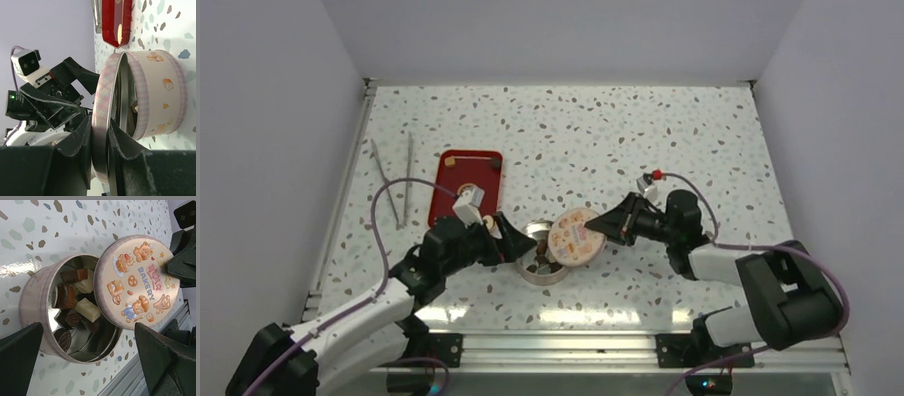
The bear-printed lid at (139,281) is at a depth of 0.214 m.
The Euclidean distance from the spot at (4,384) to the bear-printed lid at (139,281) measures 0.181 m.
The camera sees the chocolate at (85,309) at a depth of 0.231 m.
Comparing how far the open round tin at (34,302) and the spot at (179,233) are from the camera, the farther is the spot at (179,233).
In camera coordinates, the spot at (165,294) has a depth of 0.229 m.
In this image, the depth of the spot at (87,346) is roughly 0.255 m.
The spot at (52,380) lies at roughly 0.218 m from the camera.
